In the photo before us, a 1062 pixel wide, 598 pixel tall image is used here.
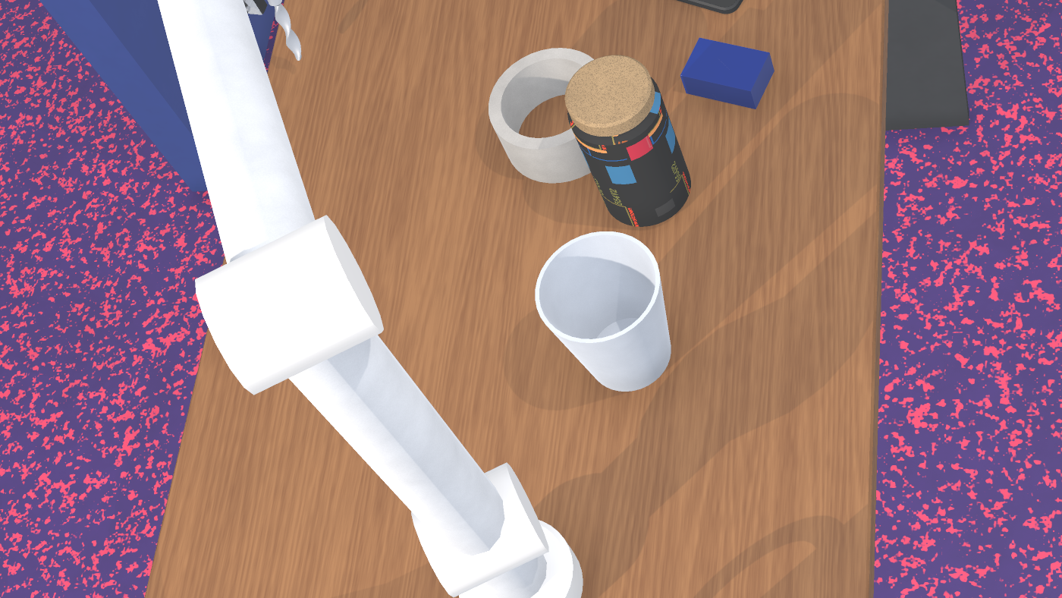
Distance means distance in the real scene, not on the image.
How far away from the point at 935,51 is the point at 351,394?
1.517 metres

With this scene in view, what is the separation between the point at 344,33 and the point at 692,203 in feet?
1.238

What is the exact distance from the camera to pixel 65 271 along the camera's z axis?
8.740ft

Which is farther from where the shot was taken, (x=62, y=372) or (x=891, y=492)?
(x=62, y=372)

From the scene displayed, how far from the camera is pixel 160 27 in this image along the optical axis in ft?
8.035

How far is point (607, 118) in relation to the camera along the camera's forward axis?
1.226 metres

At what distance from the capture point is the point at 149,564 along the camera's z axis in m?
2.363

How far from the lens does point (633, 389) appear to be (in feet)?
4.155

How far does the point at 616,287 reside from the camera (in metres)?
1.267

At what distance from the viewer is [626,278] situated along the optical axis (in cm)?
125.6

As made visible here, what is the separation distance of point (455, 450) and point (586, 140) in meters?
0.326

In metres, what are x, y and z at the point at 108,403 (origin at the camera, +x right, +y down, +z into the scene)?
(-0.608, 0.150, 2.517)

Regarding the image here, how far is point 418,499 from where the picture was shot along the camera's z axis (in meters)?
1.006

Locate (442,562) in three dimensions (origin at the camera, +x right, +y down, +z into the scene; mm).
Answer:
(-55, 165, 1094)

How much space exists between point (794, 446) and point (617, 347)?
143mm

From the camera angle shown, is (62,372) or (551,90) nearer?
(551,90)

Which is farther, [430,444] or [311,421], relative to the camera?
[311,421]

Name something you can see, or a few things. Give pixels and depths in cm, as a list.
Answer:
- jar (627, 140): 123.6 cm
